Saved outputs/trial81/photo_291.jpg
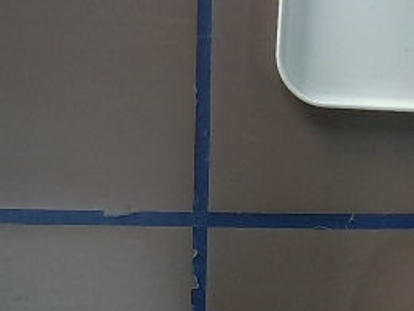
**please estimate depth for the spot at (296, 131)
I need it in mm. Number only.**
497

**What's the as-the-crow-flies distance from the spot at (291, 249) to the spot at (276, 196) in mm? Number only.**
37

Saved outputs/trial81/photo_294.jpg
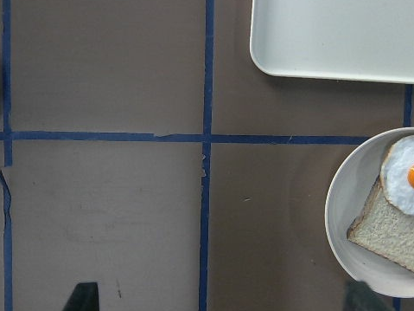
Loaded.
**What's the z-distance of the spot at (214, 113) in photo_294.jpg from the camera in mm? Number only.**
482

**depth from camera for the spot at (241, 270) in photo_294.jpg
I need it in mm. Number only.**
499

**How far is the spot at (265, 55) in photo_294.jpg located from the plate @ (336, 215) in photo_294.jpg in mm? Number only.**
207

